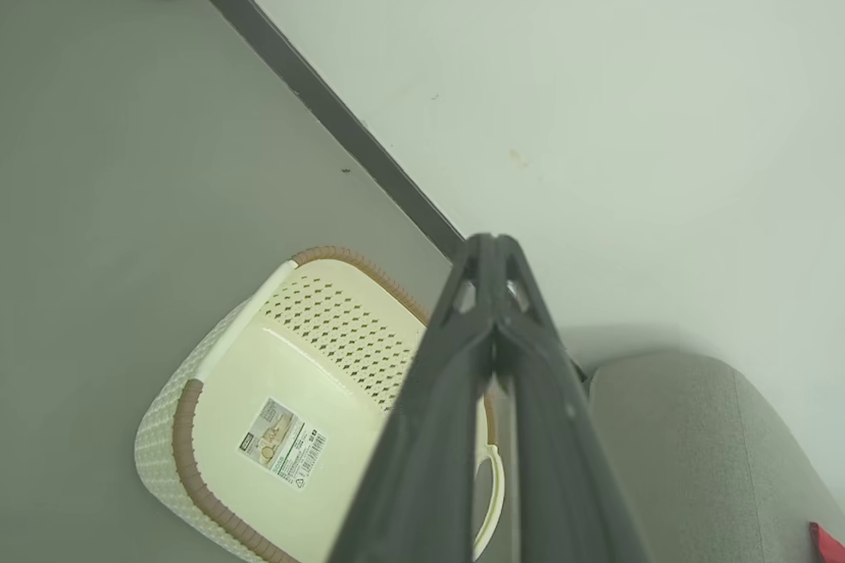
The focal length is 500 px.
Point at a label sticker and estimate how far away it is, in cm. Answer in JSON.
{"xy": [282, 444], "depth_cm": 49.8}
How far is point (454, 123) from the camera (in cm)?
63.4
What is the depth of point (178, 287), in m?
0.47
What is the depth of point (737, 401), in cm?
69.5
